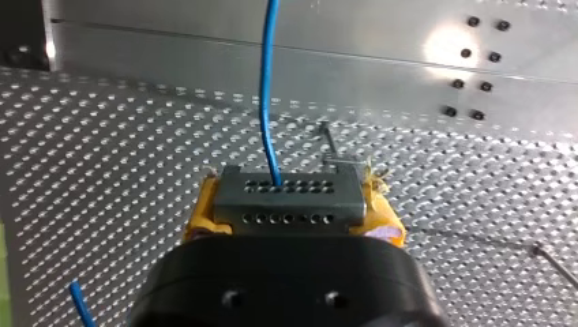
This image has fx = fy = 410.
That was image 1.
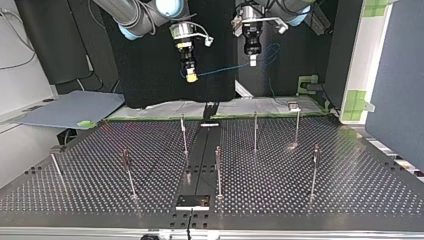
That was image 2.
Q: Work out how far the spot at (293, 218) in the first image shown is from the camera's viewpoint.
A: 11.6cm
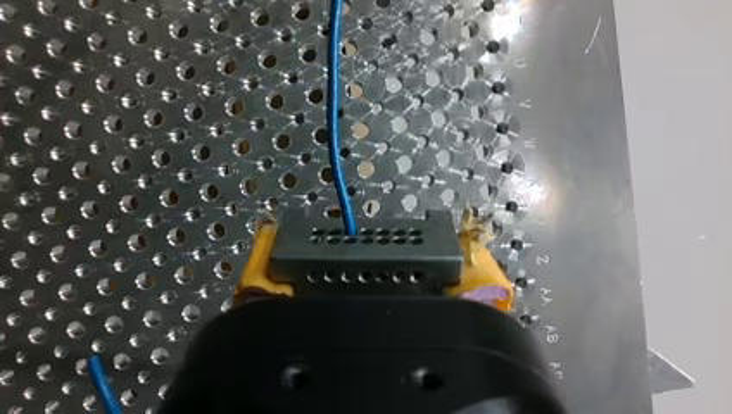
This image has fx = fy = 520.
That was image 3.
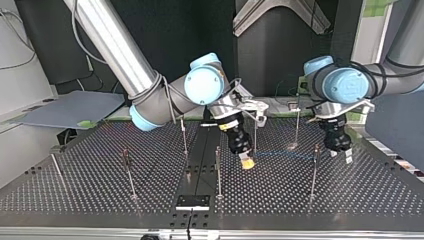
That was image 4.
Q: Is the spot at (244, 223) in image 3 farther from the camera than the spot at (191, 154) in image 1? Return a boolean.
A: False
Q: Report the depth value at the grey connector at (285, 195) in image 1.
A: 11.7cm
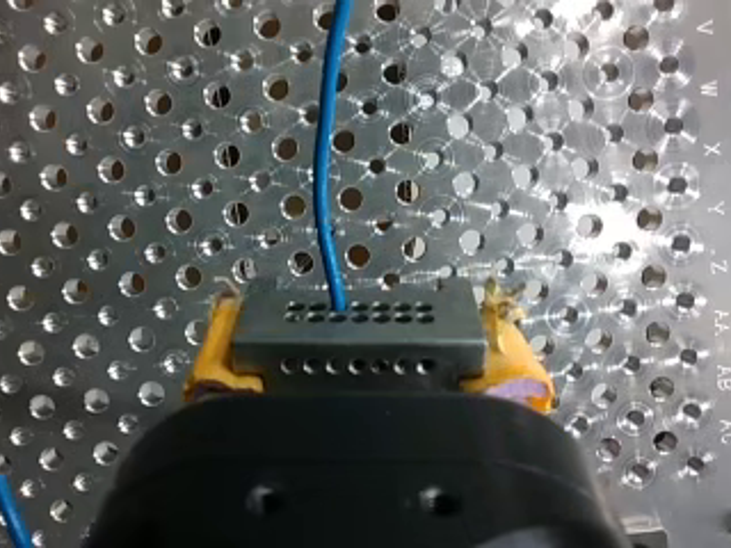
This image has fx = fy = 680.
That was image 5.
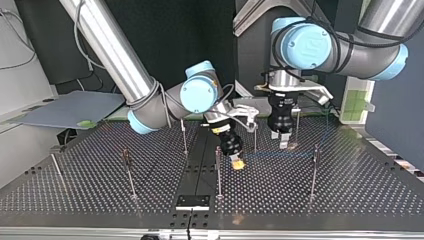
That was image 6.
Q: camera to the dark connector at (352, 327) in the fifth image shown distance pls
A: 11.7cm
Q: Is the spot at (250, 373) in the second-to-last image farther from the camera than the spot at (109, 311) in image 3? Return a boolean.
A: False
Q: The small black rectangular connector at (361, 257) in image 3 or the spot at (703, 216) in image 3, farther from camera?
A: The spot at (703, 216) in image 3
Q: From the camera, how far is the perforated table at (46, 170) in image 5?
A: 23.8cm
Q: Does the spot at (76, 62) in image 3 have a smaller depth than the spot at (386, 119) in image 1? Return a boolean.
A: True
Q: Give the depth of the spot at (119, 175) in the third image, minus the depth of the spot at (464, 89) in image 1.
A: -16.9cm
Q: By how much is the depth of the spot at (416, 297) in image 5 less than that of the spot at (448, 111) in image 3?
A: 13.4cm
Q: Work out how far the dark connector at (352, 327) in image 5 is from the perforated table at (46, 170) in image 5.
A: 16.8cm
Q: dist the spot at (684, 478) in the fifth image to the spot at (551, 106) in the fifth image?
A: 14.2cm
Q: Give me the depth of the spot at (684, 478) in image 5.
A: 24.9cm
